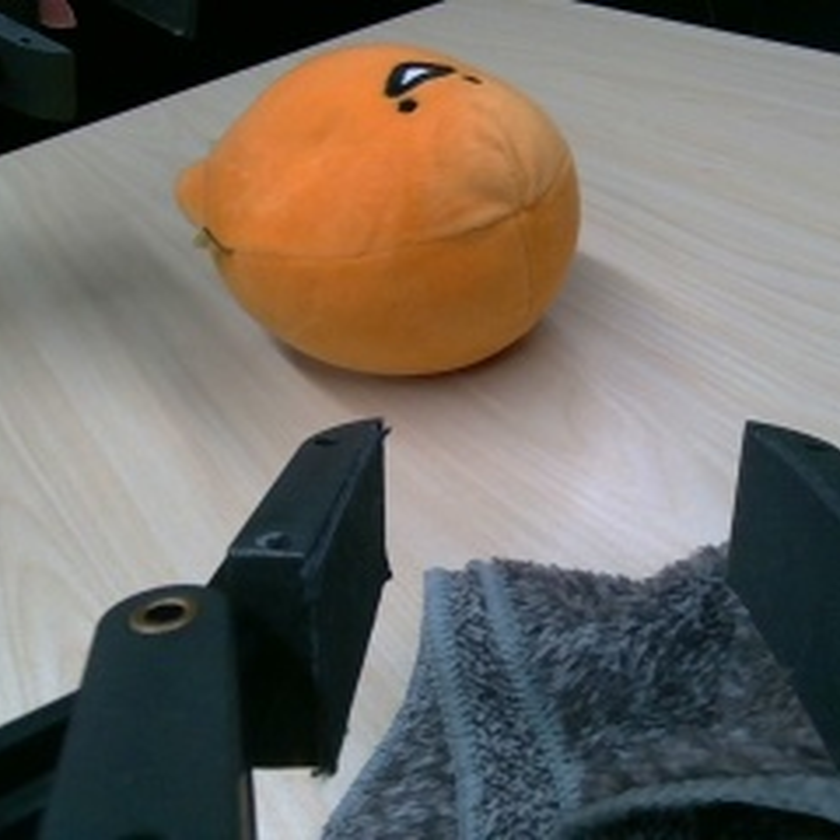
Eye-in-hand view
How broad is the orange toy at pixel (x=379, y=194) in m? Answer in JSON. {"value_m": 0.117}
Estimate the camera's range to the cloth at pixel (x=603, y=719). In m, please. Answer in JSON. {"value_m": 0.154}
